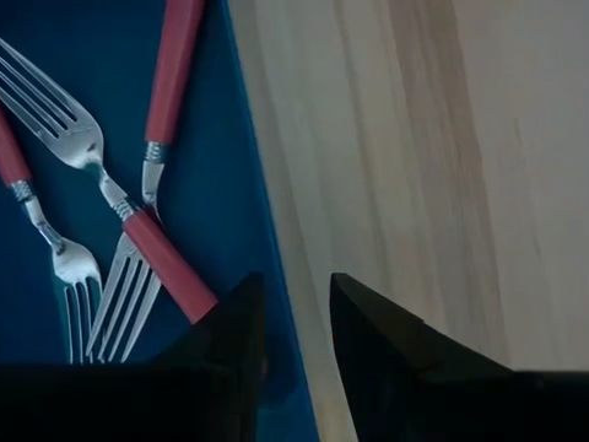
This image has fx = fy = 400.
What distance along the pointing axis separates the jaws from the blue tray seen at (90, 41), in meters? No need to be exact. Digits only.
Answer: 0.12
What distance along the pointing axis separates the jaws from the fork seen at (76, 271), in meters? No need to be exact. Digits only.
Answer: 0.08
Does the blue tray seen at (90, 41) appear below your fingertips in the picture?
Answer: Nope.
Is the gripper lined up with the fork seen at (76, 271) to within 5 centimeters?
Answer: Nope.
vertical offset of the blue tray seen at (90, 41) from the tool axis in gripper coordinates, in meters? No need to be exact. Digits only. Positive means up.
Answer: 0.07
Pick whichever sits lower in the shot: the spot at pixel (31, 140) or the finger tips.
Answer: The finger tips.
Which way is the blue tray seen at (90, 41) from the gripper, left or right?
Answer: left
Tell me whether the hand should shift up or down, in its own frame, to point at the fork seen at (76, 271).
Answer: down
